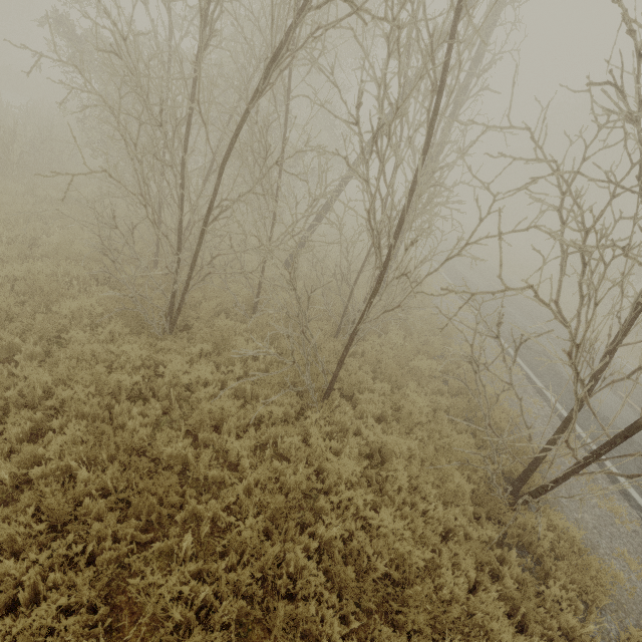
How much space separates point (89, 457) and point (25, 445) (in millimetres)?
713

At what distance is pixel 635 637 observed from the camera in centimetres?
411

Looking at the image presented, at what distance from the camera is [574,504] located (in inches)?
251

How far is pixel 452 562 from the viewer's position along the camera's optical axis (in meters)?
4.57

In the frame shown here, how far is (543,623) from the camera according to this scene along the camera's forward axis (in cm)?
401

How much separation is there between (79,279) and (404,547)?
835cm

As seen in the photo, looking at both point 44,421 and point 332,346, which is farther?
point 332,346

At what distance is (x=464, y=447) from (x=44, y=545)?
258 inches

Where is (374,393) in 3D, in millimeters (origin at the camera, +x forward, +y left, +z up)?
(6805, -1138, -1542)

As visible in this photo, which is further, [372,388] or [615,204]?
[615,204]

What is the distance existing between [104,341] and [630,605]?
9714 millimetres

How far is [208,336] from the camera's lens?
677cm

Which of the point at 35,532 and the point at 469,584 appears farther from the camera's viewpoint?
the point at 469,584

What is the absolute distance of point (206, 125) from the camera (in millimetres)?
4227

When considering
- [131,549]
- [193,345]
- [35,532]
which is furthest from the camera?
[193,345]

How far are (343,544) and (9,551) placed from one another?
3835 mm

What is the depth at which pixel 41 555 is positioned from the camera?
3.19 metres

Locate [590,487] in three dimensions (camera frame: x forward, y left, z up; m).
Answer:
(6.96, -5.84, -3.60)

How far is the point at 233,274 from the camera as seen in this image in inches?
210

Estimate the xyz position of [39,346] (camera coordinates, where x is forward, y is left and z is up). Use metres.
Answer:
(5.63, 4.94, -0.45)

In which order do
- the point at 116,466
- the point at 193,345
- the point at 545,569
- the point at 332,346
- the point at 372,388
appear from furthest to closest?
the point at 332,346, the point at 372,388, the point at 193,345, the point at 545,569, the point at 116,466

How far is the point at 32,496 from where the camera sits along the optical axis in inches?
141

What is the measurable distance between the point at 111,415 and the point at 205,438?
1.48 metres
